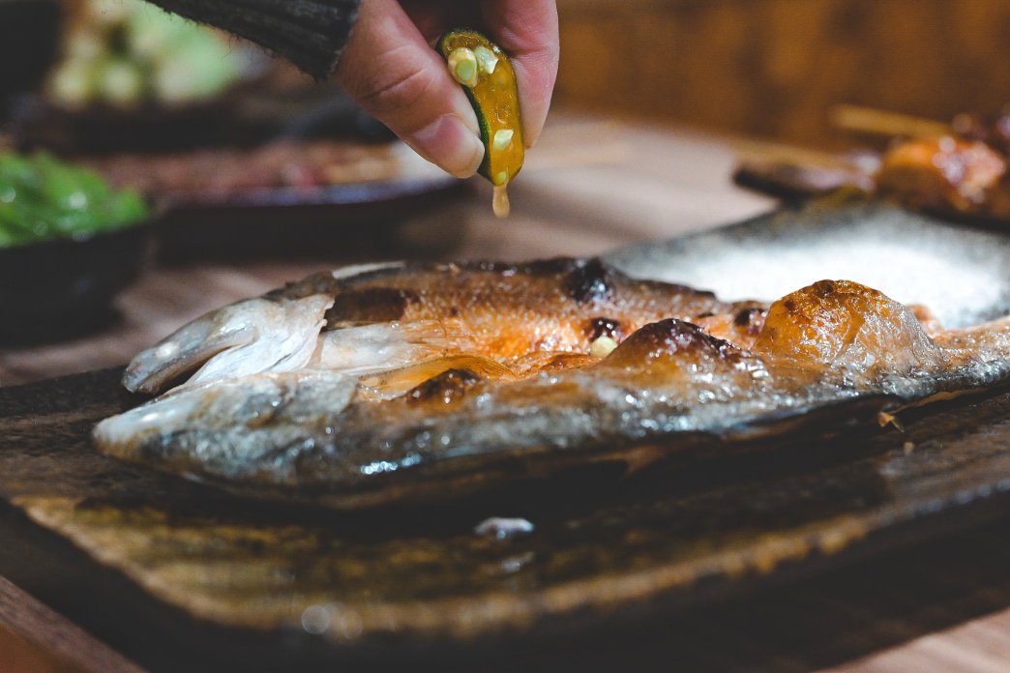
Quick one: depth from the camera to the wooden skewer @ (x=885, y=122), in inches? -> 25.2 in
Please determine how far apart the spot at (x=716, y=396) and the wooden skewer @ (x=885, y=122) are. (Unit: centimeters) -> 39.7 cm
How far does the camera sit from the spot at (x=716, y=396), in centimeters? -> 27.6 cm
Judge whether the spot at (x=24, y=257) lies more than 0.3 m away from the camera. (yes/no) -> Yes
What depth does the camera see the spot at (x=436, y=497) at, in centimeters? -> 26.6 cm
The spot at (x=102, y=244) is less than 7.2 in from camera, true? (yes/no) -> No
